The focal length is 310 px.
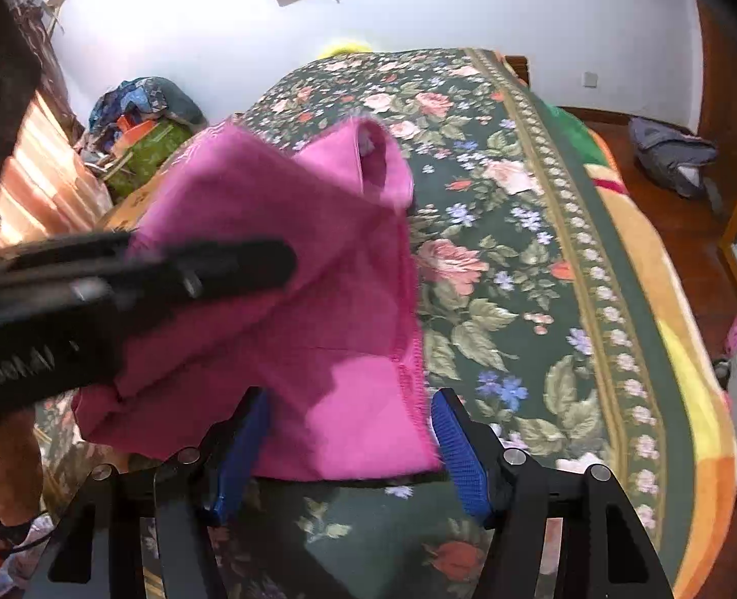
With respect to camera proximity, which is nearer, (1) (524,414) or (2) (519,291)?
(1) (524,414)

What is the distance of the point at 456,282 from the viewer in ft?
0.601

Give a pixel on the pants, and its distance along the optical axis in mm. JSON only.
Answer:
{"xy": [316, 296], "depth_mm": 143}

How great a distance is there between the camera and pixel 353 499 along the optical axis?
98 mm

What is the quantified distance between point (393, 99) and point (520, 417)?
395 millimetres

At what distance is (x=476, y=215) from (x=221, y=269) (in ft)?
0.700

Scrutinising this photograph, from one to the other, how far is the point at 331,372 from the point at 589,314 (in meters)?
0.168

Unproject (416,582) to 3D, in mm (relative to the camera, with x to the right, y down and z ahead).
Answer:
(19, 98, 75)

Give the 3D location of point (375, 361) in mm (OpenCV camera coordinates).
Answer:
(3, 27, 139)

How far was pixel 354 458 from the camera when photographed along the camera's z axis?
0.345ft

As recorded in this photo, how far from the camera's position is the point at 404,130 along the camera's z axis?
0.336 meters

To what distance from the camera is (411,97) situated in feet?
1.171

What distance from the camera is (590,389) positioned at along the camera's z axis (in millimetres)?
137

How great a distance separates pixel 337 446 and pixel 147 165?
1811mm

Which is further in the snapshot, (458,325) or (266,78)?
(266,78)

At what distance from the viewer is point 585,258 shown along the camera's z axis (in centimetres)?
19.8

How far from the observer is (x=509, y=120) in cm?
31.0

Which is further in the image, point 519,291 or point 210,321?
point 519,291

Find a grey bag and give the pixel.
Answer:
(672, 152)
